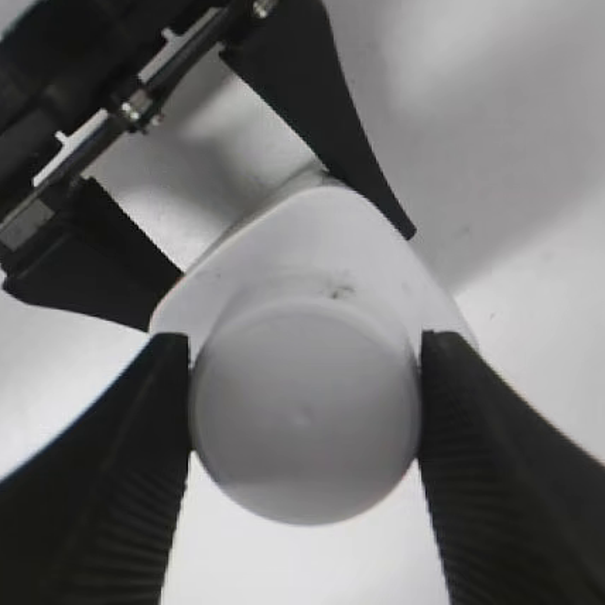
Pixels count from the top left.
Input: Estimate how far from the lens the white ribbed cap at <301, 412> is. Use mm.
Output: About 107 mm from the camera.
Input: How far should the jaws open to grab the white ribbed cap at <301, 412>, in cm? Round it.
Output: Just about 4 cm.
